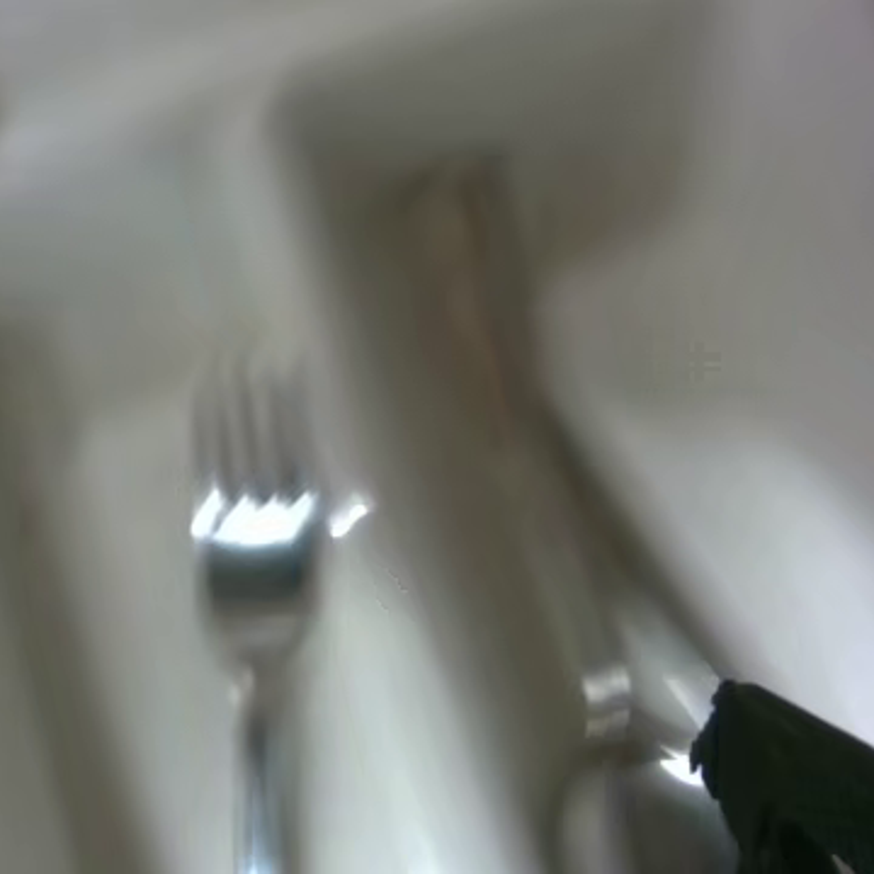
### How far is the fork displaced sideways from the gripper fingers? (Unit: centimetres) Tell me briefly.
Just about 1.6cm to the left.

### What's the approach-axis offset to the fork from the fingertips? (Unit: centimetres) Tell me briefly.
About 9.0cm, forward only.

